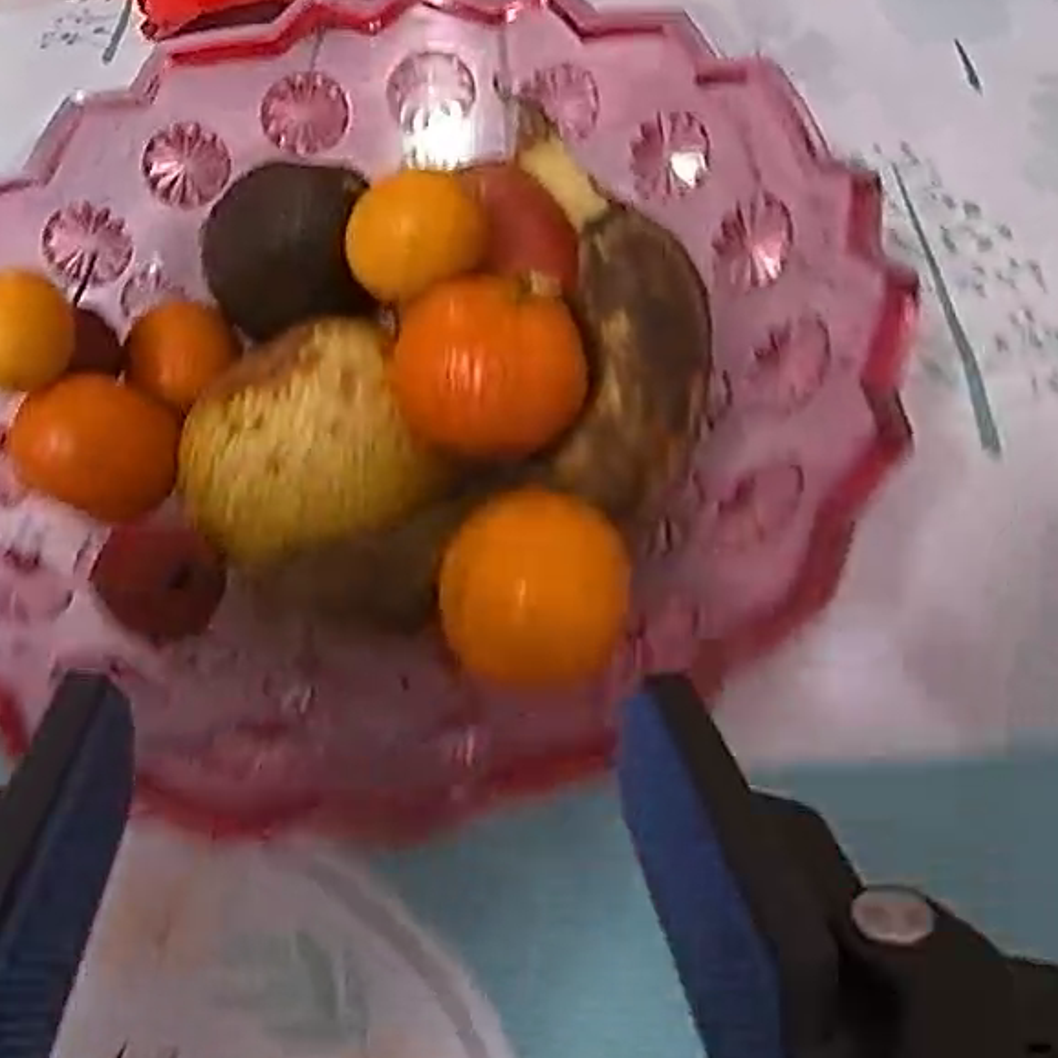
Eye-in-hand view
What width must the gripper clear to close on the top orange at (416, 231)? about 1.3 in
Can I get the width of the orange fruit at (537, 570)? about 1.5 in
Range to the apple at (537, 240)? about 11.2 in
